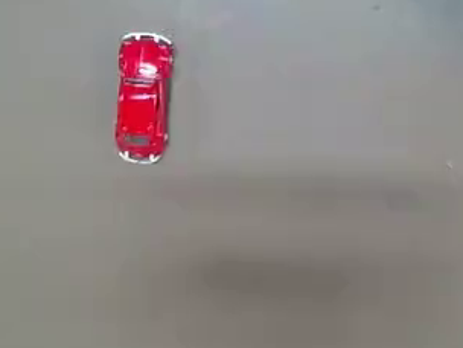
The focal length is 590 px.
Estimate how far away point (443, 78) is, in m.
0.54
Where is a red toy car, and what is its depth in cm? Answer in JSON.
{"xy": [146, 54], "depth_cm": 51.2}
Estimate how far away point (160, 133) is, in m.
0.53
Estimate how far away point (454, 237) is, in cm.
57.5
